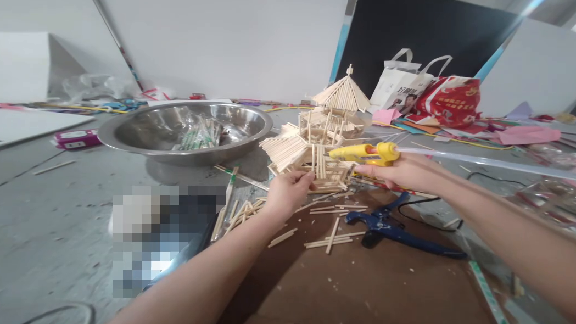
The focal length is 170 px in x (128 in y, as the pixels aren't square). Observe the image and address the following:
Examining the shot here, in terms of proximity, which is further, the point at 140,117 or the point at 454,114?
the point at 454,114

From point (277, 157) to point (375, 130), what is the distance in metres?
0.523

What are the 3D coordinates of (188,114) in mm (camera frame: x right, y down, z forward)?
(-261, -173, 488)

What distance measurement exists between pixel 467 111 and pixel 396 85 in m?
0.355

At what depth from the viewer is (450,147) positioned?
58.4 cm

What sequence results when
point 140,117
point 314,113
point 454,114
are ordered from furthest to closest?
point 454,114
point 314,113
point 140,117

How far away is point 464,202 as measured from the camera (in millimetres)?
170

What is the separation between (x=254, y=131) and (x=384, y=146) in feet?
1.226

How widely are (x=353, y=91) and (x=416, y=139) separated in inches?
16.21

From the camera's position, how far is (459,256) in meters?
0.268

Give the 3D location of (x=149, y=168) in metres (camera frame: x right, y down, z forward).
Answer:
(-0.296, 0.015, 0.428)

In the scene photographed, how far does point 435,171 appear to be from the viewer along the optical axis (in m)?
0.181

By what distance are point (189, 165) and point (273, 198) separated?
0.273 m

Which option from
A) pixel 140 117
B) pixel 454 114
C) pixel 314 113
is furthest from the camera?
pixel 454 114

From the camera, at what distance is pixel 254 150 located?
48.9 cm

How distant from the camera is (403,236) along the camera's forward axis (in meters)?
0.289

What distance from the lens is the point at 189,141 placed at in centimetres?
43.7

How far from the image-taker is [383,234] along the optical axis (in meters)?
0.296

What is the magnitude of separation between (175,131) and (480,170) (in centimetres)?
87.7

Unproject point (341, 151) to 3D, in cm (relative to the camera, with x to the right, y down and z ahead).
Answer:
(7.8, -2.1, 24.6)

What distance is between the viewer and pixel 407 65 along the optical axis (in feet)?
2.240

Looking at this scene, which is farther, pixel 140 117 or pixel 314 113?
pixel 314 113
